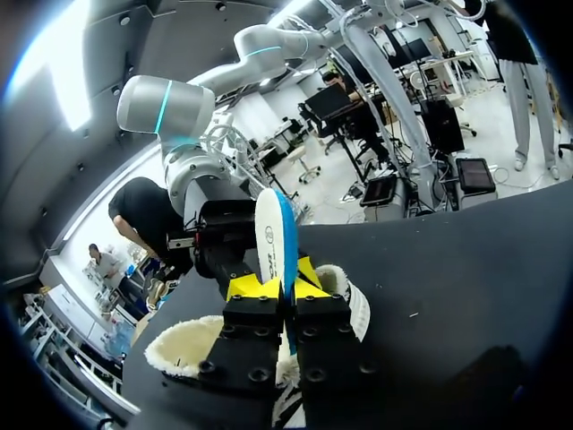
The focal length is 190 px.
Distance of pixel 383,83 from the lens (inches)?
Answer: Approximately 22.9 inches.
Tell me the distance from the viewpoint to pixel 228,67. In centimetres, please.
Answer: Approximately 39.7 centimetres.
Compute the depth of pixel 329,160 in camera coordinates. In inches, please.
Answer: I'd estimate 120.0 inches.
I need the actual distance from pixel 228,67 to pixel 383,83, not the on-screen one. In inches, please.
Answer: Close to 23.7 inches.
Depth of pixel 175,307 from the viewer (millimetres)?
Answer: 404 millimetres from the camera.
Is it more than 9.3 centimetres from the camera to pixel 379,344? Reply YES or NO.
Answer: YES
